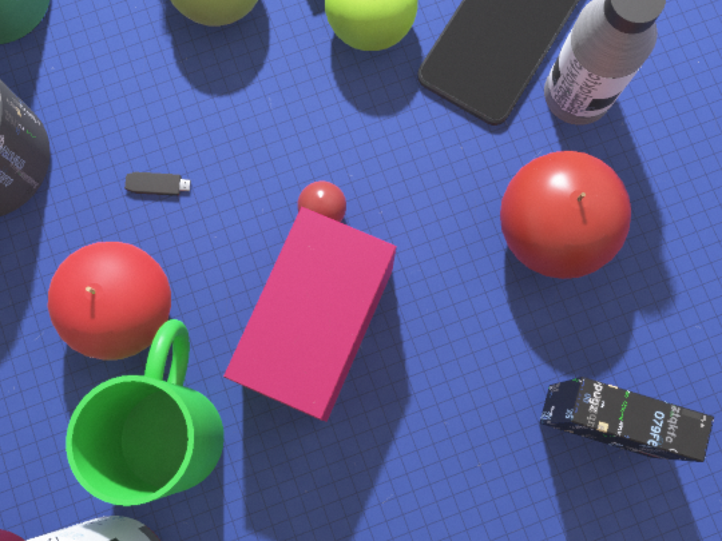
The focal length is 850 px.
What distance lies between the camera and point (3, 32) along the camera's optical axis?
1.892ft

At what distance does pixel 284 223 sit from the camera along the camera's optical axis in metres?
0.570

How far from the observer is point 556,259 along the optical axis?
50.7cm

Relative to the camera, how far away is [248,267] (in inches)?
22.21

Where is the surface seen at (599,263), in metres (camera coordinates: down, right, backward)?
(-0.004, 0.144, -0.513)

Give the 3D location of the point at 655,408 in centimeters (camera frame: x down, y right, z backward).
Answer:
(7.5, 16.0, -46.1)

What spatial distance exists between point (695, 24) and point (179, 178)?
1.225 feet

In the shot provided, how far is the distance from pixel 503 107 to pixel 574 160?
87mm

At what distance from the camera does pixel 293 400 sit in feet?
1.554

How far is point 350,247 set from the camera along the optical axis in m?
0.490

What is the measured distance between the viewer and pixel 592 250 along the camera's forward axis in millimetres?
502

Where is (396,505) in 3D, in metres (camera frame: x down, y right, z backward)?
(0.149, 0.022, -0.535)

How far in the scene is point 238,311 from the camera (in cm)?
55.9

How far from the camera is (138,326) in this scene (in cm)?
50.2

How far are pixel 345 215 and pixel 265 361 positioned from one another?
0.443 ft

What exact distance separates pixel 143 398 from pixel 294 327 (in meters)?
0.130
